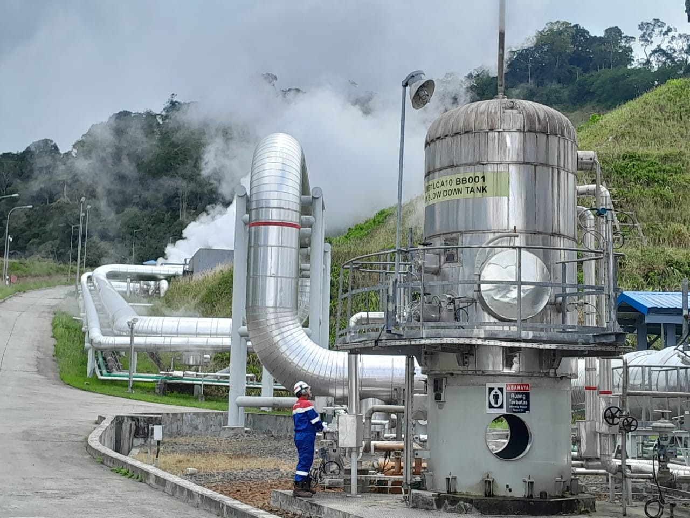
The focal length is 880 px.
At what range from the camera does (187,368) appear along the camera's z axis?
133ft

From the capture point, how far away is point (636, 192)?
2031 inches

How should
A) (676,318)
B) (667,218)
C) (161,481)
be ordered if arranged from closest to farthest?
1. (161,481)
2. (676,318)
3. (667,218)

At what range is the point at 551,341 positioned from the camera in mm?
10539

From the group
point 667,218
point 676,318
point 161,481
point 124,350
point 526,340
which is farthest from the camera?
point 667,218

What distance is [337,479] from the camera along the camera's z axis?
1312 cm

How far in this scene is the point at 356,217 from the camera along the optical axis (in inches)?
2813

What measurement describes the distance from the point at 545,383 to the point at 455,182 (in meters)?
2.92

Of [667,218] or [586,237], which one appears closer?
[586,237]

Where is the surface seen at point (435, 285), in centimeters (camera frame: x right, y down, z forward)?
(115, 34, 1127)

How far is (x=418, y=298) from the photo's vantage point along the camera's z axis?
44.2 feet

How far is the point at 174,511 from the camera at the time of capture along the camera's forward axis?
11.3 meters

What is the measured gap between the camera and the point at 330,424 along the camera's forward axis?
15.9 metres

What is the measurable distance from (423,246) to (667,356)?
26.2 feet

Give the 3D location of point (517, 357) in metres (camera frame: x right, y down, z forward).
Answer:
(2.21, 1.26, 11.29)

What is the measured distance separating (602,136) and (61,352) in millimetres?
42761

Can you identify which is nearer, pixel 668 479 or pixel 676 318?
pixel 668 479

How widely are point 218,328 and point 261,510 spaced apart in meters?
25.2

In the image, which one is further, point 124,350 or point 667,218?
point 667,218

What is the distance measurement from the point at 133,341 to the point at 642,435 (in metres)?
24.8

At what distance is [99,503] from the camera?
1153 centimetres

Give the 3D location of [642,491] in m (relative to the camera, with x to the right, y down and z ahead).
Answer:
(4.31, 3.38, 12.79)

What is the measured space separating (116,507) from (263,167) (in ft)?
34.1
